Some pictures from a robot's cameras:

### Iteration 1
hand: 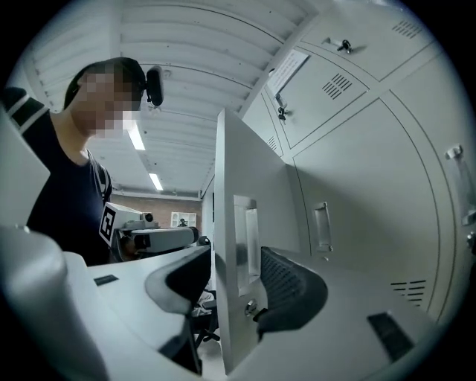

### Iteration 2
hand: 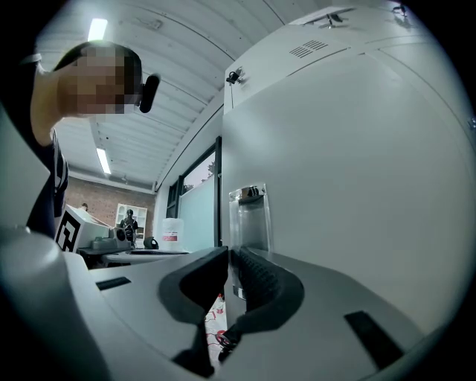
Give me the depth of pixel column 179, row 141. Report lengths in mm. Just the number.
2027
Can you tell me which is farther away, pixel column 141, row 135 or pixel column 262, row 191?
pixel column 141, row 135
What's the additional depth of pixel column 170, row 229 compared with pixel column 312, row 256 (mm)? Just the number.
1036
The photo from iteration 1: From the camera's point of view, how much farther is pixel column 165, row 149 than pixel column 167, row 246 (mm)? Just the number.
2032
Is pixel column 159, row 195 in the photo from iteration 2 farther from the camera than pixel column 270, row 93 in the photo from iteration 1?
yes
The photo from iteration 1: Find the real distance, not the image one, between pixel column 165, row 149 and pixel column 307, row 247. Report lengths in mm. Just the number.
2825
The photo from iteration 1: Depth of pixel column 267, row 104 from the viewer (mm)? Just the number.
410
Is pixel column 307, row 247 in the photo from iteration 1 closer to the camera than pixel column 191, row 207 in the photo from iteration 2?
yes
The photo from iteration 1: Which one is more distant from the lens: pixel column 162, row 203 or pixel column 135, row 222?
pixel column 162, row 203
